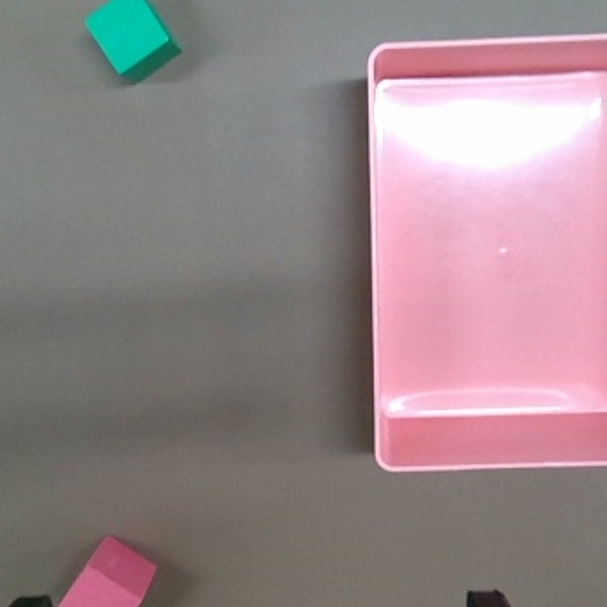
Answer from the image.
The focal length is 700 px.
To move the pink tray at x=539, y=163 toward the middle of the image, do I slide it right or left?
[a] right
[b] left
[b] left
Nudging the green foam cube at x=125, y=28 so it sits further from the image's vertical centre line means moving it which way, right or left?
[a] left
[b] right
[a] left
